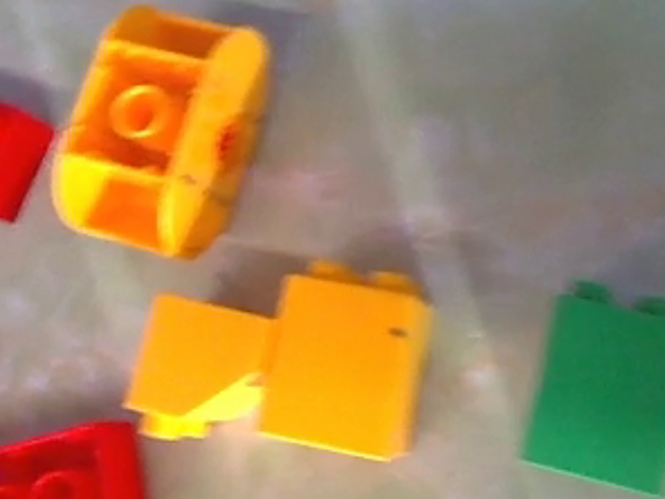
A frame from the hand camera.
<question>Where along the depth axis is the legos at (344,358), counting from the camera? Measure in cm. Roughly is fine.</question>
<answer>21 cm.</answer>
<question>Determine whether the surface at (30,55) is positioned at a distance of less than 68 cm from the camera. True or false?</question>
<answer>True.</answer>
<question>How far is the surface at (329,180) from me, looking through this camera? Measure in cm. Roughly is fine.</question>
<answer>25 cm.</answer>
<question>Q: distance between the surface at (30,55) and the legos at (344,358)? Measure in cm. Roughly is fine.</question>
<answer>15 cm.</answer>
